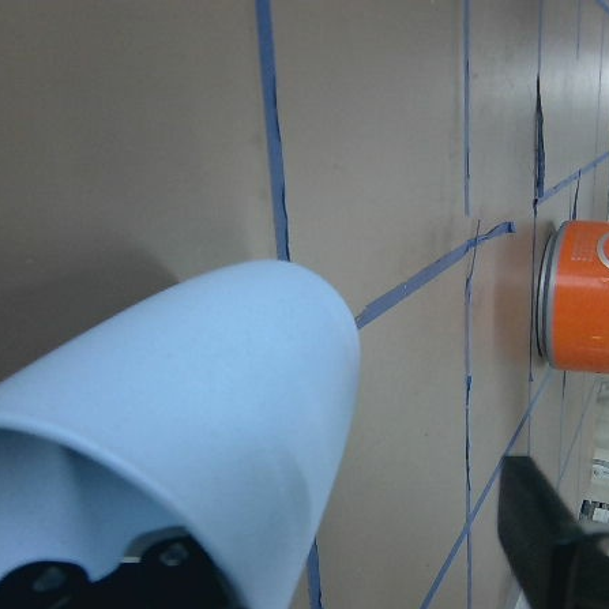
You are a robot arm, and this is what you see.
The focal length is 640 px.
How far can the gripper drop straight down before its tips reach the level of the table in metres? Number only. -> 0.08
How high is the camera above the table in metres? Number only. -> 0.14
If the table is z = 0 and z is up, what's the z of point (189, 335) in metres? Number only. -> 0.05
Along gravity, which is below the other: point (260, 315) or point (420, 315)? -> point (420, 315)
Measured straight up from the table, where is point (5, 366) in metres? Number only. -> 0.00
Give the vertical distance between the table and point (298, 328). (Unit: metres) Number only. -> 0.06
